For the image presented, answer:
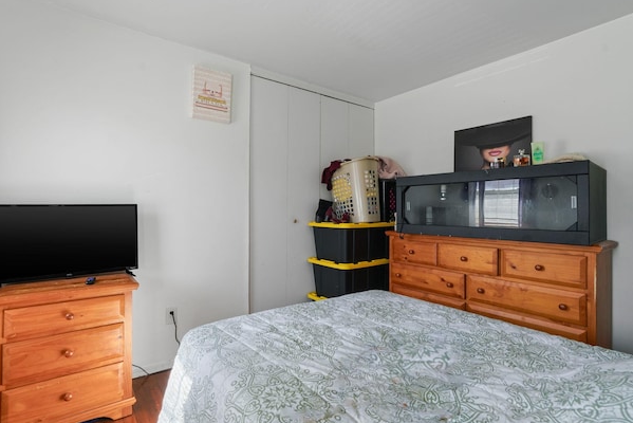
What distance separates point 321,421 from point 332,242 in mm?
2276

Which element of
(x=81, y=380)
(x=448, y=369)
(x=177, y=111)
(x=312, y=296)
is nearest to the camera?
(x=448, y=369)

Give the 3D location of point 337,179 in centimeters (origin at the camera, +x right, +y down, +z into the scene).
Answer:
(21, -32, 326)

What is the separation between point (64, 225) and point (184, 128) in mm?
1043

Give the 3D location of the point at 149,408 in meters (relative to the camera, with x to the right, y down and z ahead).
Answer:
(-1.01, 1.20, 2.01)

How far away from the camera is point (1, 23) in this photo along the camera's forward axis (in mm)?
1932

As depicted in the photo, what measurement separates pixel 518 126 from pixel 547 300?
1383 mm

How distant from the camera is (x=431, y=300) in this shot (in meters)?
2.59

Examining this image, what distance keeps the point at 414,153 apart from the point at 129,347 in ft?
9.62

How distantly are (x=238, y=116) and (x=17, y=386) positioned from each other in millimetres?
2205

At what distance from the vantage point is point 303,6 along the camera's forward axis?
2.03 meters

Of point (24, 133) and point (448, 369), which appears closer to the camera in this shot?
point (448, 369)

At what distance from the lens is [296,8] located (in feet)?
6.71

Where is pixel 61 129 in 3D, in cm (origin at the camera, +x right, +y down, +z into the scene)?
(-160, -52, 210)

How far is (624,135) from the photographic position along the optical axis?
2.13 m

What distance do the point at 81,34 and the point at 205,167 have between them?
1.13 metres

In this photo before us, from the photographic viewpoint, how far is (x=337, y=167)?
10.7ft

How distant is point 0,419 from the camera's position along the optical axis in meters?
1.59

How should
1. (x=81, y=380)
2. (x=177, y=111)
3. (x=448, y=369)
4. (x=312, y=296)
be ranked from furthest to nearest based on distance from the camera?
1. (x=312, y=296)
2. (x=177, y=111)
3. (x=81, y=380)
4. (x=448, y=369)

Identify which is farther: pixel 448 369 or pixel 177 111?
pixel 177 111

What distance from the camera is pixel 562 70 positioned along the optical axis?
7.85ft

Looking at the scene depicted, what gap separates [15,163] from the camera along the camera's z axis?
1.97 metres
